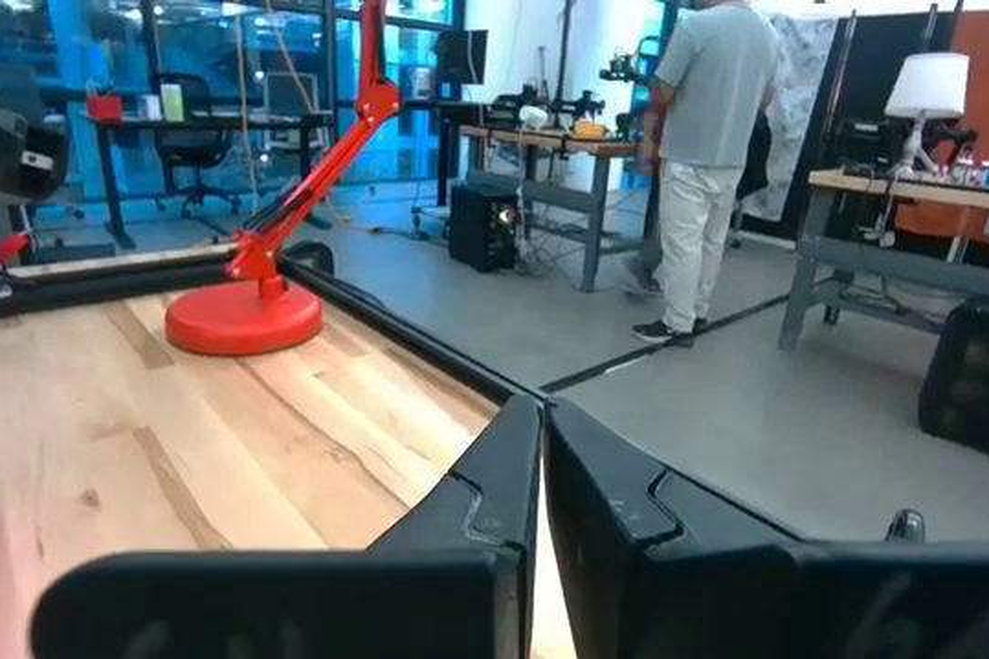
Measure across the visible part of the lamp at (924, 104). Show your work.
Actual size ≈ 32.9 cm
Edges: (919, 159), (930, 53)
Size in the image = √((930 − 919)² + (159 − 53)²) = 107 px
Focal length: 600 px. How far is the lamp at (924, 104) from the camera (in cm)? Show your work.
Distance = focal length × actual size ÷ size in the image = 600 × 32.9 ÷ 107 = 184.5 cm
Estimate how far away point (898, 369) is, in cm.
244.5
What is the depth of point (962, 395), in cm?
191.5
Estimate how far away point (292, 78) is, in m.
3.635
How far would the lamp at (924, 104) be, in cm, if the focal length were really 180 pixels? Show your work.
Distance = focal length × actual size ÷ size in the image = 180 × 32.9 ÷ 107 = 55.3 cm
